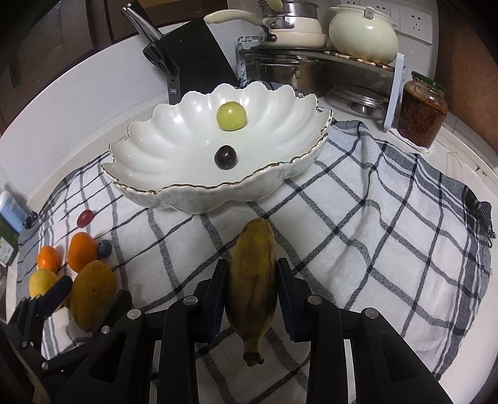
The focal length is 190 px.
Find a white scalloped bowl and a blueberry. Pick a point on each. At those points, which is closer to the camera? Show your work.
White scalloped bowl: pixel (163, 166), depth ~ 25.1 cm
Blueberry: pixel (225, 157), depth ~ 21.5 cm
Compare the depths: 21.5 < 25.1
Closer to the camera: blueberry
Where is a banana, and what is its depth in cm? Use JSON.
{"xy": [251, 291], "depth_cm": 9.5}
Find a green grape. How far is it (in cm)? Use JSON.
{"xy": [230, 115], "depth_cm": 26.7}
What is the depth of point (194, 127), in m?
0.303
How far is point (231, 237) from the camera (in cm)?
17.7
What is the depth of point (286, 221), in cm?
18.4
